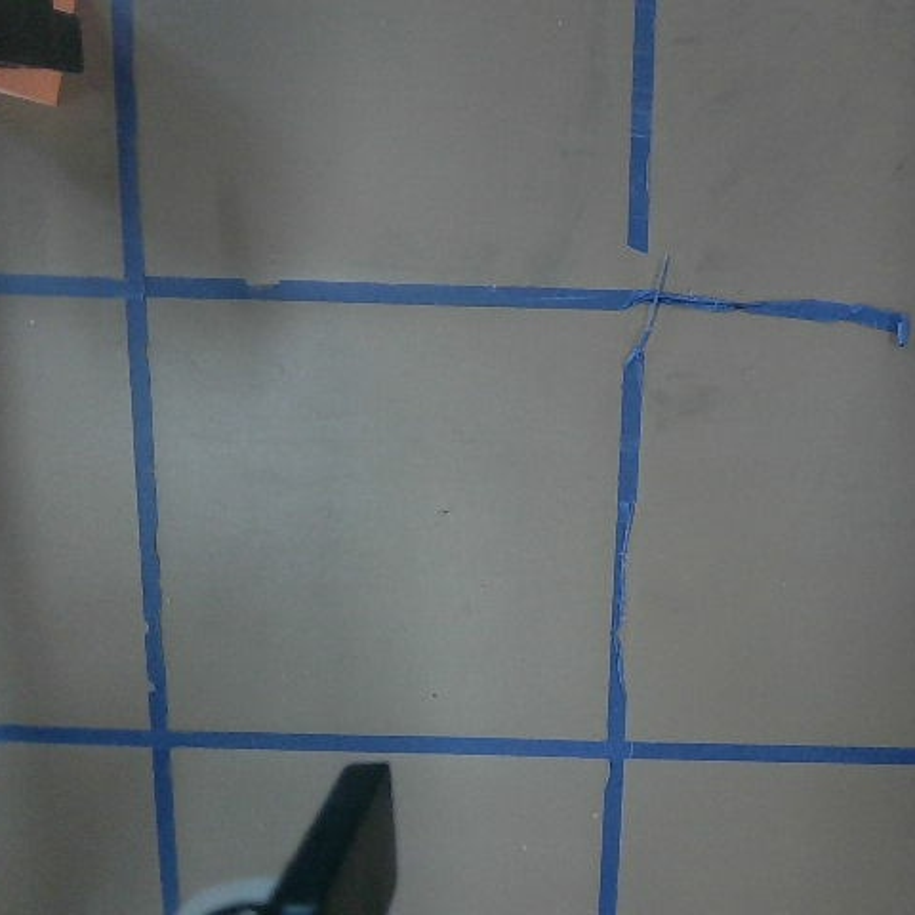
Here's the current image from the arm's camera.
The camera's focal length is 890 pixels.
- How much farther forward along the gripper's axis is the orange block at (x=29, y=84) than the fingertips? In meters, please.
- 0.257 meters.
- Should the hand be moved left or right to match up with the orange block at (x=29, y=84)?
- Left, I think.
